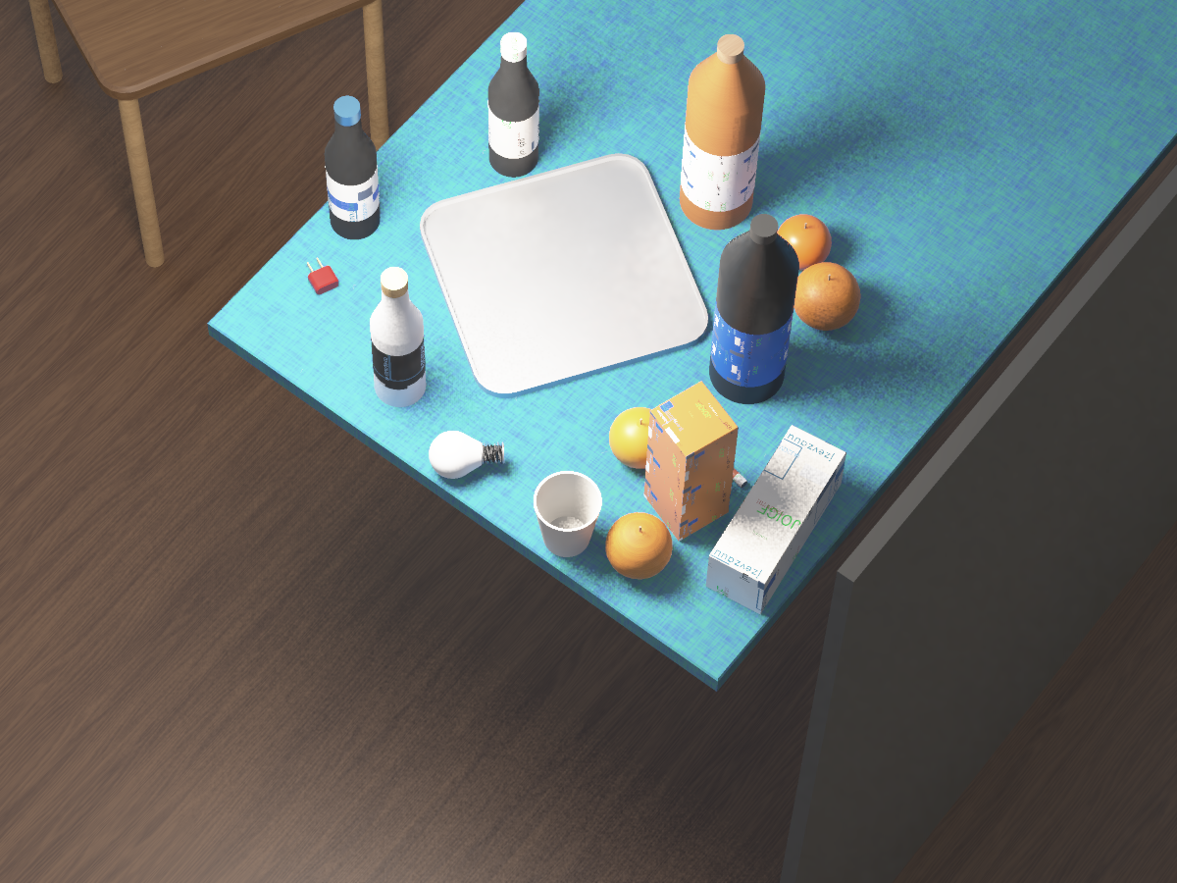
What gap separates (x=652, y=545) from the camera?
3.73 meters

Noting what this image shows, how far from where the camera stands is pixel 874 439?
12.724ft

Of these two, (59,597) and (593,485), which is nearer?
(593,485)

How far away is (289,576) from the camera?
15.802ft

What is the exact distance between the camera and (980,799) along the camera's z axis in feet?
15.31

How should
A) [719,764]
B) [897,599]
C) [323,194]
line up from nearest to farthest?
[897,599] → [719,764] → [323,194]

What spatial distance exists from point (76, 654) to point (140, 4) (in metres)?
0.92

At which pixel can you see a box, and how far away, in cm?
(690, 460), 364.9 cm

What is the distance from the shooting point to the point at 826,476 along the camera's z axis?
12.359ft

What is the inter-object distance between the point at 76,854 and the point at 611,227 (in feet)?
4.08

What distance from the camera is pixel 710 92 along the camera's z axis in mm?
3802

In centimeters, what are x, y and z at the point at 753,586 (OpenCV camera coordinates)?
(18.2, 16.0, 371.7)

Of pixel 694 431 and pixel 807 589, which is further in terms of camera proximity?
pixel 807 589

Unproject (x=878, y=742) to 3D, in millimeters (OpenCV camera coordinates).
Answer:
(336, 349, 3911)

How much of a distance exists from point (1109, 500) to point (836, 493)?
0.60 metres

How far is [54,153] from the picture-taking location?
5.17 meters

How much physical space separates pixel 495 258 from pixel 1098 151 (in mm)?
746

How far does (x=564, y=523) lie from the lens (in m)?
3.81
